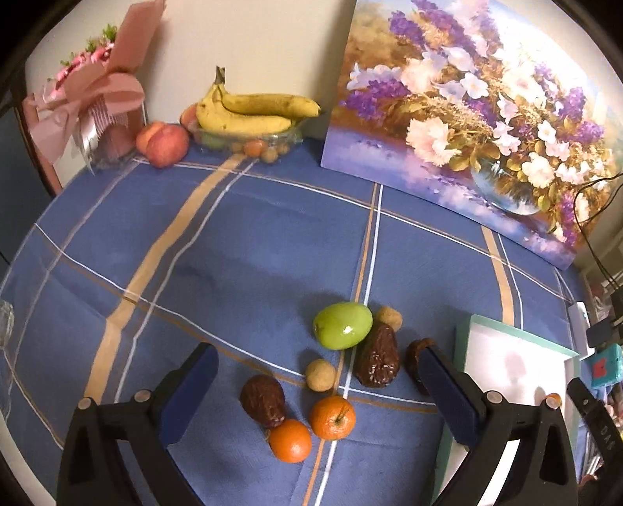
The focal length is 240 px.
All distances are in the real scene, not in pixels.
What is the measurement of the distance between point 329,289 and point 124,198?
1.122ft

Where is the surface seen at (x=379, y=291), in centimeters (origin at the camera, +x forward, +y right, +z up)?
(24.0, 7.1, -3.9)

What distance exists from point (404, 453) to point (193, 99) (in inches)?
24.80

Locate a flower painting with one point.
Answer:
(469, 116)

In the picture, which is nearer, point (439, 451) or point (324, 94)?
point (439, 451)

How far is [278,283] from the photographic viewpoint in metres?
0.23

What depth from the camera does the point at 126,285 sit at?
0.21 meters

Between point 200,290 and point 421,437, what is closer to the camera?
point 421,437

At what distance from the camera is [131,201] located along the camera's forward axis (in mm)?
286

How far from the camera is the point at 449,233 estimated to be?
31.2cm

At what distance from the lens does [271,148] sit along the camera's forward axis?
1.130 ft

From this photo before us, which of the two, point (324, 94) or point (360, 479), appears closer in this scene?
point (360, 479)

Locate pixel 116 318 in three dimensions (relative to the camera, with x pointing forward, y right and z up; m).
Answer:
(0.184, -0.205, -0.062)

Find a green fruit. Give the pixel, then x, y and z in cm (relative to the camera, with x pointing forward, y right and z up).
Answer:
(342, 325), at (18.4, 2.5, -5.8)

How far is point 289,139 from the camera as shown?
0.35m

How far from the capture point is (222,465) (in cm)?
12.6

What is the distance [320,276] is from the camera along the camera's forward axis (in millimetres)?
244

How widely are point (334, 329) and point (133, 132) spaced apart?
19.64 inches

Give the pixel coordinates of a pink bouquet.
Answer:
[89, 100]

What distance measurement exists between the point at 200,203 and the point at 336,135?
0.706ft
